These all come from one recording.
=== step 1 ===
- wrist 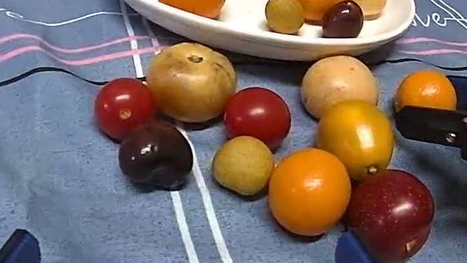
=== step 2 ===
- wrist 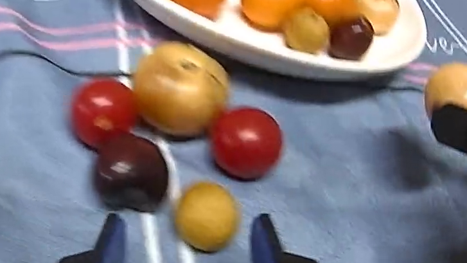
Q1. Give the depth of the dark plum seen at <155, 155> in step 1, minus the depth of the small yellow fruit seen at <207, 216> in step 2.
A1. 0.023 m

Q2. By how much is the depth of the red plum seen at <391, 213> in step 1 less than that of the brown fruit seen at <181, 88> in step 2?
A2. 0.032 m

